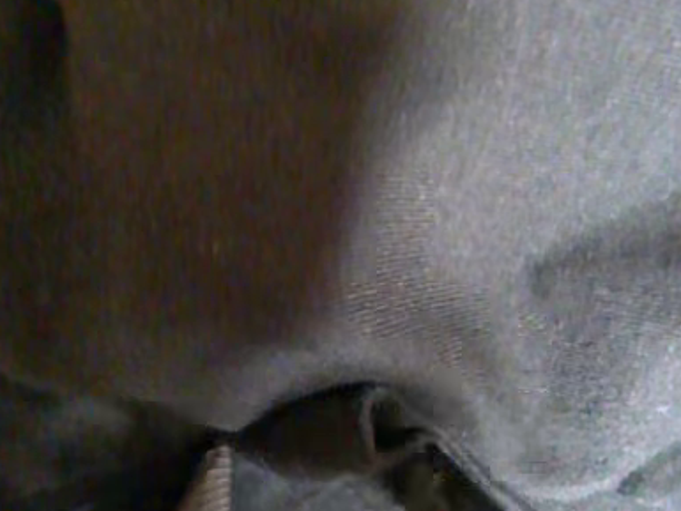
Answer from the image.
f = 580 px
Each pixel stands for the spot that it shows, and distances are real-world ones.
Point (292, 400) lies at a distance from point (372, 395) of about 1.1 centimeters.
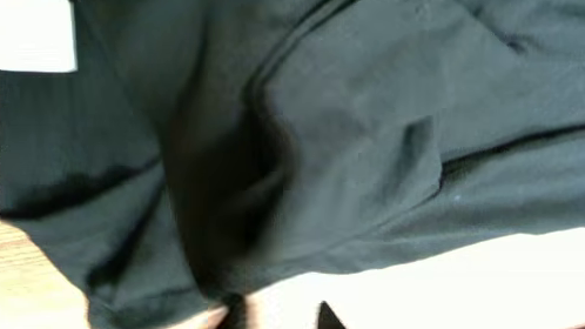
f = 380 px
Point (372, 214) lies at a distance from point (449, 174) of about 5.4 centimeters.
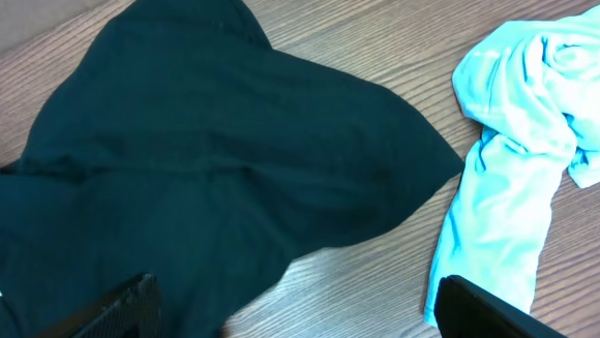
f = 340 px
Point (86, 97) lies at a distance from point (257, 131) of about 22.8 centimeters.
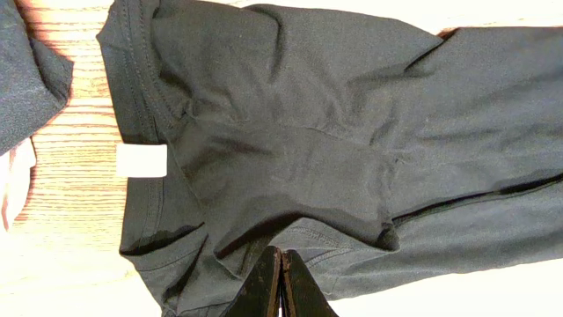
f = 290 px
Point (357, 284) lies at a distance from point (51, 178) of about 30.2 centimeters.
